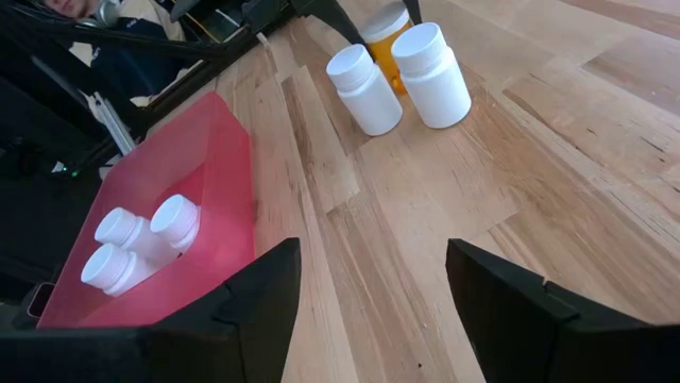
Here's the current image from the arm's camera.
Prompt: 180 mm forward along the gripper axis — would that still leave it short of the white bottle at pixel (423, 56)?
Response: No

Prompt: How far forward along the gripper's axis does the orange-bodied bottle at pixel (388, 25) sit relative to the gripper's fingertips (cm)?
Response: 21.3

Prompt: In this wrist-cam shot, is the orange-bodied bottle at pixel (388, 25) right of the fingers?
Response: Yes

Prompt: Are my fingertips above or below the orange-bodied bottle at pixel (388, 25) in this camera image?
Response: Below

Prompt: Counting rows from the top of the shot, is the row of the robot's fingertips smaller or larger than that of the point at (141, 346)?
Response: Smaller

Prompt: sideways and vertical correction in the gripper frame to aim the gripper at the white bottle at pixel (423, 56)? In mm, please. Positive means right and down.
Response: [40, -59]

